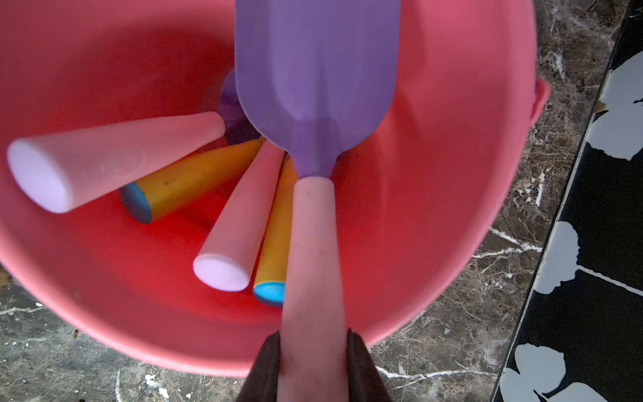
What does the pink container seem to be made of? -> It seems to be made of plastic.
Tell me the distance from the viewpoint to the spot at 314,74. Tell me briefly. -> Looks like 4.4 inches.
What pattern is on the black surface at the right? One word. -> Floral
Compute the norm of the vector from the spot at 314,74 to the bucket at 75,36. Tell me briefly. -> Straight line: 4.1 inches.
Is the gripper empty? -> No, it's holding a pink handle.
